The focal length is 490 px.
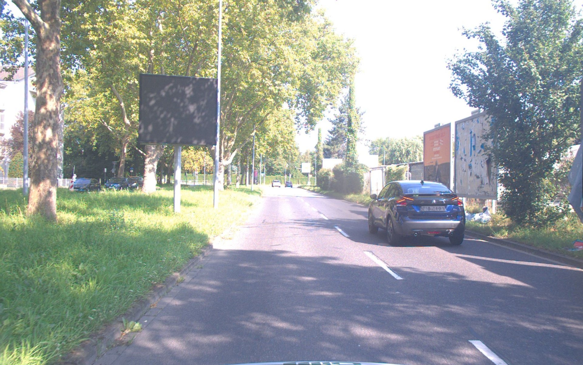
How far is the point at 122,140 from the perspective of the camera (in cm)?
7093

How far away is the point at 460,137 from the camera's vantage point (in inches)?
728

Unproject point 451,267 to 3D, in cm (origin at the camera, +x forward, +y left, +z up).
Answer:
(834, -265, -143)

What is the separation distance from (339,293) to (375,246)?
4.88 metres

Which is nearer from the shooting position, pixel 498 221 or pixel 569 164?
pixel 569 164

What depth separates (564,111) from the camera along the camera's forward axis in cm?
1178

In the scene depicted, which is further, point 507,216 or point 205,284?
point 507,216

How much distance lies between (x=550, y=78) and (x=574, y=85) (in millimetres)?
611

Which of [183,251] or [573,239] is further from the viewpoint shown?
[573,239]

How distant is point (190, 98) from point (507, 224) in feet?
33.7

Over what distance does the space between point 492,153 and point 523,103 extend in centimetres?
378

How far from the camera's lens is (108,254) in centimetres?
688

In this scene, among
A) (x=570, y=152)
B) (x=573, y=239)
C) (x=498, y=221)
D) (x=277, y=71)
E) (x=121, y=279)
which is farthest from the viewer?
(x=277, y=71)

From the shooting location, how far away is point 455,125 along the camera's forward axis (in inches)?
741

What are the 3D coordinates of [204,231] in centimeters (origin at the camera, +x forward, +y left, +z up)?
(1134, 212, -115)

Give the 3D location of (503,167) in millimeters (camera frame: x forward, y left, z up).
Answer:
(13489, -5706, 318)

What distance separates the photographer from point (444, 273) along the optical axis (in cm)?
800

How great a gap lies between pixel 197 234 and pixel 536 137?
8347mm

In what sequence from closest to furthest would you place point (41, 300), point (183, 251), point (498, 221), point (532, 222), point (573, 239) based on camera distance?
1. point (41, 300)
2. point (183, 251)
3. point (573, 239)
4. point (532, 222)
5. point (498, 221)

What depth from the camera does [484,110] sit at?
53.8 feet

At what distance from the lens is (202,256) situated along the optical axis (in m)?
9.57

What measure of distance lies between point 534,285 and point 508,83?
21.6ft

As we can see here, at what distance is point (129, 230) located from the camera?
996cm
